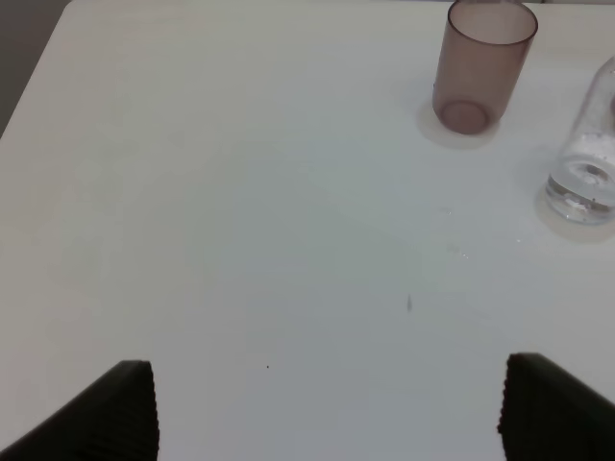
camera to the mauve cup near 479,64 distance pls 428mm
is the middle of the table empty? yes, it's clear
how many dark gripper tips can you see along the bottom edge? there are two of them.
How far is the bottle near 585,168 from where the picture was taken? 393mm
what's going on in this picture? a pale tabletop with a see-through brownish-pink cup and a clear bottle-like object near the top right, and two dark gripper fingers poking in at the bottom.
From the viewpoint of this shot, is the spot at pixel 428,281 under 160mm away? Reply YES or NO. NO
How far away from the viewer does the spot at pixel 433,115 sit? 489mm
